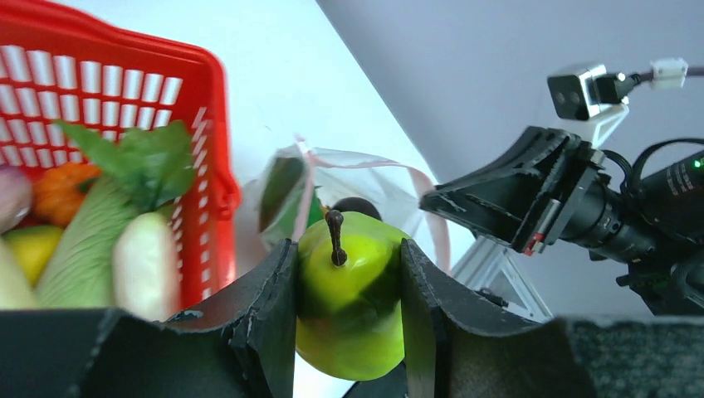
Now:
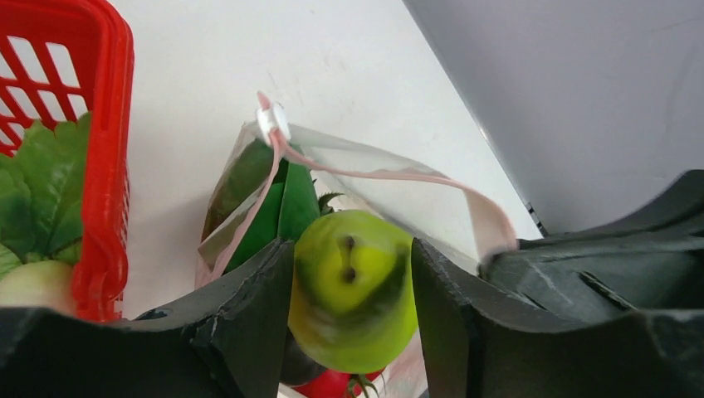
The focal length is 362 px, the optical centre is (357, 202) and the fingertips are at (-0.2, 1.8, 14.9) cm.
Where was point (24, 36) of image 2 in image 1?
[160, 73]
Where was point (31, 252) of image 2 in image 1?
[145, 206]
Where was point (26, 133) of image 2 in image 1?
[123, 135]
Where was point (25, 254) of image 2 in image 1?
[142, 207]
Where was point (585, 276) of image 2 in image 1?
[468, 197]
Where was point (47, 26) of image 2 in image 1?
[178, 68]
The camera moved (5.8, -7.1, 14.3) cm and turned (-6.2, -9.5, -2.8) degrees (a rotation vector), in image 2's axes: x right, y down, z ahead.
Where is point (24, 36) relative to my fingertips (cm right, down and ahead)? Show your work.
Match in image 1: (160, 73)
Lens distortion: small
Without the rotation = (160, 73) rotated by (6.2, 9.5, 2.8) degrees = (232, 30)
Shift in x = 232 − 24 = 208 px
Pixels from centre = 232 − 357 = -125 px
Depth = (focal length × move right − pixels from centre × move ahead) / shift = (362 × 5.8 − (-125) × 14.3) / 208 = (2099.6 − (-1787.5)) / 208 = 3887.1 / 208 = 18.7 cm
Right of the camera ≈ -17.4 cm
Down from the camera ≈ -8.7 cm
From the fingertips = (right, down, depth) − fingertips = (-17.4, -8.7, 18.7) − (-0.2, 1.8, 14.9) = (-17.2, -10.5, 3.8) cm
If I closed now, would that point be between the fingertips? no
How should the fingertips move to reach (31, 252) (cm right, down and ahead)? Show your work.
Match in image 1: (145, 206)
Lens distortion: small
Without the rotation = (145, 206) rotated by (6.2, 9.5, 2.8) degrees = (219, 160)
Shift in x = 219 − 31 = 188 px
Pixels from centre = 219 − 357 = -138 px
Depth = (focal length × move right − pixels from centre × move ahead) / shift = (362 × 5.8 − (-138) × 14.3) / 188 = (2099.6 − (-1973.4)) / 188 = 4073 / 188 = 21.7 cm
Right of the camera ≈ -19.9 cm
Down from the camera ≈ 3.0 cm
From the fingertips = (right, down, depth) − fingertips = (-19.9, 3.0, 21.7) − (-0.2, 1.8, 14.9) = (-19.7, 1.2, 6.8) cm
If I closed now, would that point be between the fingertips? no
